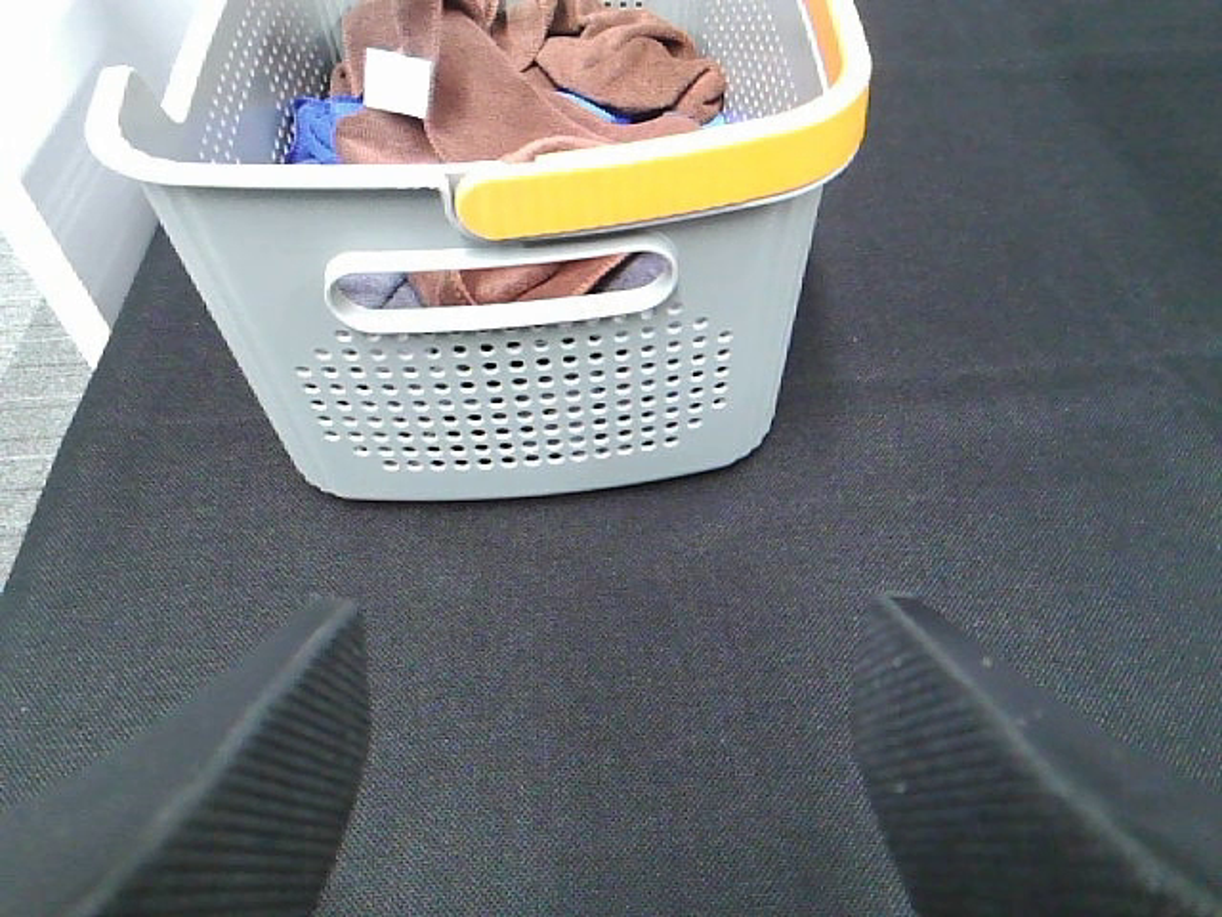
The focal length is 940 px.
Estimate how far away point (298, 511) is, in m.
0.441
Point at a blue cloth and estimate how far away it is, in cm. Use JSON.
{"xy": [316, 115], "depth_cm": 50.7}
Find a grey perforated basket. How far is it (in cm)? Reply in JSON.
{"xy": [583, 392], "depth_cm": 38.0}
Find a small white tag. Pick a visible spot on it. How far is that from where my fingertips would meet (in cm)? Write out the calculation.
Where the fingertips would meet: pixel (607, 664), depth ≈ 12.1 cm
Small white tag: pixel (396, 77), depth ≈ 44.8 cm
Ahead = object depth - fingertip depth = 44.8 - 12.1 = 32.7 cm
Right of the fingertips ≈ -10.0 cm
Down from the fingertips ≈ -19.2 cm
Total distance = √(ahead² + right² + down²) = √(32.7² + (-10.0)² + (-19.2)²) = 39.2 cm
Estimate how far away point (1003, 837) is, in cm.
8.3
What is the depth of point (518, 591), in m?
0.410
